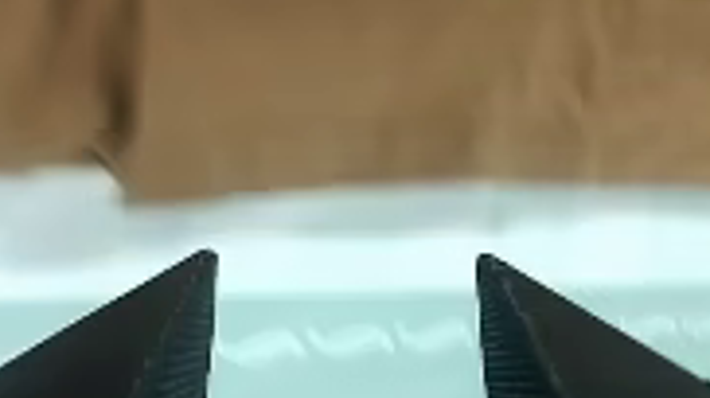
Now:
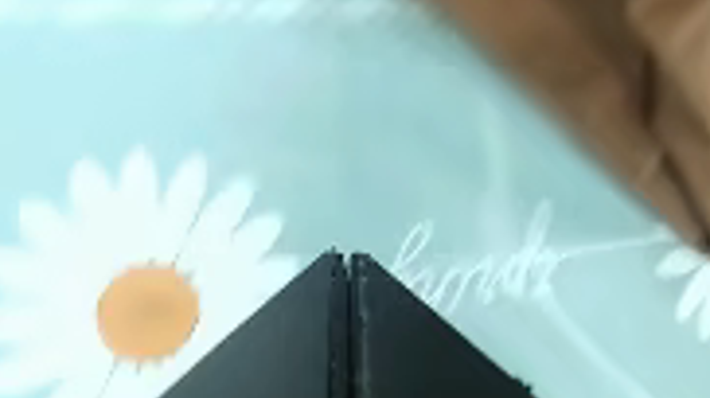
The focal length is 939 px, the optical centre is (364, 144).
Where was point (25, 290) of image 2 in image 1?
out of view
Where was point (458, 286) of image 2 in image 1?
out of view
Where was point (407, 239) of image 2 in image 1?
out of view
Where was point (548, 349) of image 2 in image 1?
out of view
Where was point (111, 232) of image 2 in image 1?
out of view
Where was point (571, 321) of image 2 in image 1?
out of view
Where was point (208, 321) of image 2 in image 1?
out of view
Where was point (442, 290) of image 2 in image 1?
out of view
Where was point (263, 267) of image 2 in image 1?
out of view
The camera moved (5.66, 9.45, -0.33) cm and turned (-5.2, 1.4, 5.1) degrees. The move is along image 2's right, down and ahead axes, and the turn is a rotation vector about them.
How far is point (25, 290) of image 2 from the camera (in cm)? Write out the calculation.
In image 1: out of view, so can't triangulate
Depth by eye ≈ 31.5 cm
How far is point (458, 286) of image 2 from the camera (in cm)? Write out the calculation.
In image 1: out of view, so can't triangulate
Depth by eye ≈ 40.3 cm
